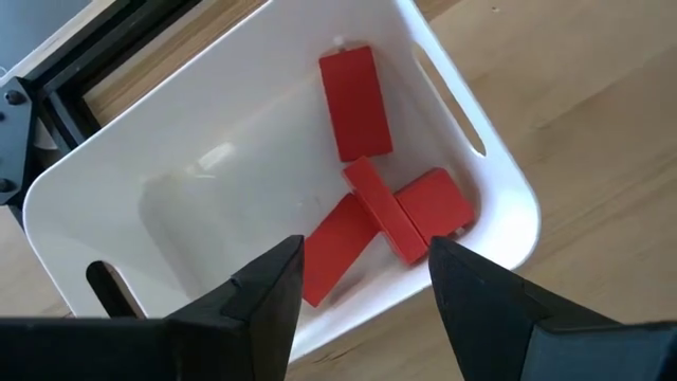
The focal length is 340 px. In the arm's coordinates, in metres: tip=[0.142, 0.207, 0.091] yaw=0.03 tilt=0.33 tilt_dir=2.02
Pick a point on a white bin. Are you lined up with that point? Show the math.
White bin: pixel (497, 201)
Going straight down, the gripper lands at: (380, 223)
Offset right in the image ≈ 0.055 m
Offset up in the image ≈ 0.013 m
Image right, in the arm's axes = (cos(yaw), sin(yaw)) = (cos(0.03), sin(0.03)) = (1.000, 0.030)
Image up, in the arm's axes = (-sin(yaw), cos(yaw)) = (-0.030, 1.000)
Move = offset right × image right + offset up × image up = 0.055 × (1.000, 0.030) + 0.013 × (-0.030, 1.000) = (0.055, 0.015) m
New position = tip + move = (0.142, 0.207) + (0.055, 0.015) = (0.197, 0.222) m
Length of the move = √(0.055² + 0.015²) = 0.057 m
Lined up (within 0.02 m)? 0.057 ≥ 0.02, so no
